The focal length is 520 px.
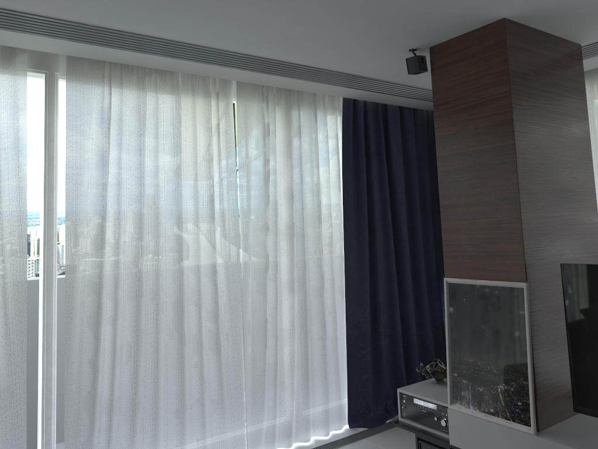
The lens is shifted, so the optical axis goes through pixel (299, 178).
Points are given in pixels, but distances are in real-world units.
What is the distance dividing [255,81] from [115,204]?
4.15ft

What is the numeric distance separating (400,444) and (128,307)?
6.87ft

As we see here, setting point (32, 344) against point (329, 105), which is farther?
point (329, 105)

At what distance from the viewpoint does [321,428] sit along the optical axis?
3.75 m

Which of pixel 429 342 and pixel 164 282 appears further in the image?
pixel 429 342

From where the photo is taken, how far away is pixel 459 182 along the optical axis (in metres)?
2.86

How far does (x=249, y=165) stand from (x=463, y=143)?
1.49m

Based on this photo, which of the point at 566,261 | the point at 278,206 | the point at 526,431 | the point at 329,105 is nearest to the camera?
the point at 526,431

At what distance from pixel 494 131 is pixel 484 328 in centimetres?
103

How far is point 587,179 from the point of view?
2.98 m

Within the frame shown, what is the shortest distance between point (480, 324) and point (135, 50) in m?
2.40

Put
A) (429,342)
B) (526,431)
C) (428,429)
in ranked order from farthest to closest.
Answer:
(429,342) → (428,429) → (526,431)

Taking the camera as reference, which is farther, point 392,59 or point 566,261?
point 392,59

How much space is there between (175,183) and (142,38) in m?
0.94

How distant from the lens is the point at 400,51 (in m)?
3.12

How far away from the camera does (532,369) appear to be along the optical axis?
2.46 metres

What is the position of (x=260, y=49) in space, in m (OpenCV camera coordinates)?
(-0.22, -0.74, 2.99)

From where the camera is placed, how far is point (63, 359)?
9.93ft

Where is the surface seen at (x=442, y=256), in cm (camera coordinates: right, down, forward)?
(130, 71, 469)

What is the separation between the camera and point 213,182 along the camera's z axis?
341cm

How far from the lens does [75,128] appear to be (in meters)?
2.99

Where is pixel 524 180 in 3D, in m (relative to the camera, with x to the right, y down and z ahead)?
(1.14, 0.01, 2.60)

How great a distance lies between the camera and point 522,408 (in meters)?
2.49
